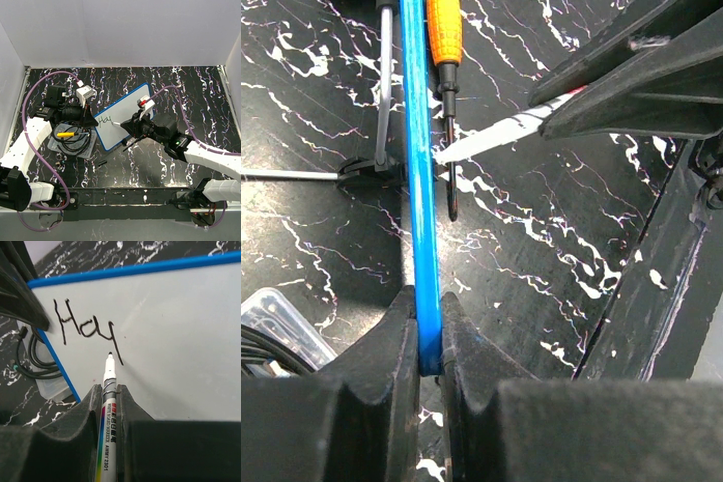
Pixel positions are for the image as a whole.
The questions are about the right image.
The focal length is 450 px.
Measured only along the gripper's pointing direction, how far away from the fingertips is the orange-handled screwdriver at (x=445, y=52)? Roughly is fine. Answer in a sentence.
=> Moving straight along its axis, the tool tip reaches the level of the orange-handled screwdriver at (x=445, y=52) after 24 cm.
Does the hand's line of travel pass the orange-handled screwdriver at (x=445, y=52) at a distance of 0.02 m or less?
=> No.
